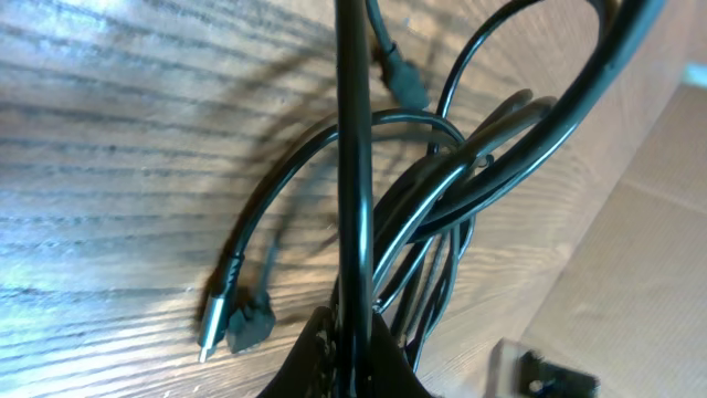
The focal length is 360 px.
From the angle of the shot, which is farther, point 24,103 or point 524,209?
point 524,209

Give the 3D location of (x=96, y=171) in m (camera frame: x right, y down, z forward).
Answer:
(-0.064, -0.007, 0.088)

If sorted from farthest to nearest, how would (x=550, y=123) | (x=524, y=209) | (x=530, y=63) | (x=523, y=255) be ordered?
(x=523, y=255) > (x=524, y=209) > (x=530, y=63) > (x=550, y=123)

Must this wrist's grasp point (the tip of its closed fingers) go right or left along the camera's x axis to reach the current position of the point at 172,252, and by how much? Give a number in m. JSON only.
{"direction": "left", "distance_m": 0.057}

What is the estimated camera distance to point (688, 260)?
680 mm

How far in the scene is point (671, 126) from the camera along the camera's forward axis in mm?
711

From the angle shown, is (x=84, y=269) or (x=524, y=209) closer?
(x=84, y=269)

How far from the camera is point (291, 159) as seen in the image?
0.416 feet

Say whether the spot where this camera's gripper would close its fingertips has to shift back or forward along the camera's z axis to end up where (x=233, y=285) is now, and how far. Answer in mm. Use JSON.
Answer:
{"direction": "forward", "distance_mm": 37}

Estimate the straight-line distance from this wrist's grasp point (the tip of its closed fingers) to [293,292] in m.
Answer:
0.08

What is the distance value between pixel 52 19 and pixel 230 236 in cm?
7.5

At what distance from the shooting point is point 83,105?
0.264 feet

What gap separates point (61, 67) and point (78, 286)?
2.30 inches

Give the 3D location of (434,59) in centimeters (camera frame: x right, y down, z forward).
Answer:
(3.5, -6.2, 15.7)

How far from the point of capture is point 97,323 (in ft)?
0.35

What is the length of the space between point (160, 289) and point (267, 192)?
47 mm

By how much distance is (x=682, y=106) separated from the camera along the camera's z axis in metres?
0.70

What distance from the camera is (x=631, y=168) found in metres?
0.74

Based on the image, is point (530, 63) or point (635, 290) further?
point (635, 290)

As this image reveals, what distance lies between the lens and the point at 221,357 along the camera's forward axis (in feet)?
0.50

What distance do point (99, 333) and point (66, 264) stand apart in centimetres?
2.8

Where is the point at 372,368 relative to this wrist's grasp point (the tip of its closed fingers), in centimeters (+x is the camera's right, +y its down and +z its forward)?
(0.4, -0.3, -3.0)

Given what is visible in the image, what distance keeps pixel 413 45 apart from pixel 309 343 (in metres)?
0.12

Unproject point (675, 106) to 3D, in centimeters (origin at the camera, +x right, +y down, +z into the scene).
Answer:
(64.0, -18.5, 70.9)

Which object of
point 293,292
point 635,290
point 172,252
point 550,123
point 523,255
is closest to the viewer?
point 550,123

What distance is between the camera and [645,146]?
73.2 centimetres

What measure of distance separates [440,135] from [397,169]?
2.7 centimetres
